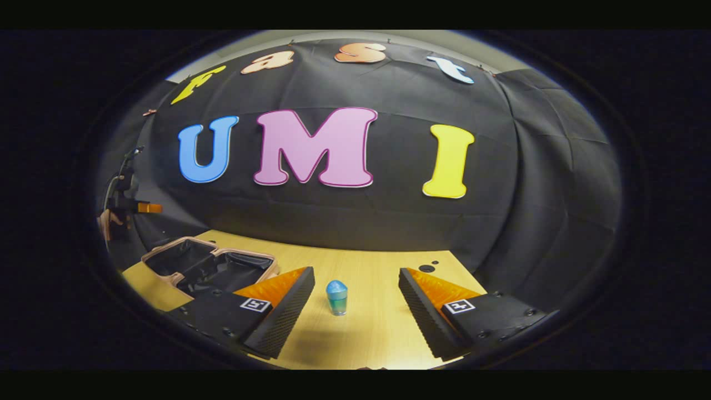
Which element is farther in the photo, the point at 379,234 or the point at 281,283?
the point at 379,234

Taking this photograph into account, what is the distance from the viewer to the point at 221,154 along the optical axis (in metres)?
0.46

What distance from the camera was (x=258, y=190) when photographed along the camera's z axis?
52.0 centimetres

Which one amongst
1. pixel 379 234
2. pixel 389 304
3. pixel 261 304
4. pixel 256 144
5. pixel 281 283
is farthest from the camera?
pixel 379 234

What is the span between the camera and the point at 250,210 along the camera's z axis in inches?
21.73

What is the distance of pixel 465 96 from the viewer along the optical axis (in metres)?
0.42

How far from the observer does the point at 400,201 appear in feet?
1.78

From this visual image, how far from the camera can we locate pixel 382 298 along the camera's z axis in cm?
39.2

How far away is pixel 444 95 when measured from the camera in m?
0.42

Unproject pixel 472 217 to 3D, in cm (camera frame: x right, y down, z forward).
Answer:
(45.1, 5.6, 56.5)

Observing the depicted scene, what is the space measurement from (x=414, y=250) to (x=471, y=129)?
0.55 m

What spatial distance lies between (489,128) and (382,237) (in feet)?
2.06

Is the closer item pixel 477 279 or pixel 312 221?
pixel 312 221

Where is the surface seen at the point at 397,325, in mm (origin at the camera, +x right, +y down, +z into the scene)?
(90, 303, 288)

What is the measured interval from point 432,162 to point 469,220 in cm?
30.5

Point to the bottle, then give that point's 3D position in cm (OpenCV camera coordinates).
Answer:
(336, 296), at (-3.7, 18.9, 27.4)

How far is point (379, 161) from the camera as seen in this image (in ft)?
1.62

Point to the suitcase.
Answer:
(208,269)

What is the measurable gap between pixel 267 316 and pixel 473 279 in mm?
613
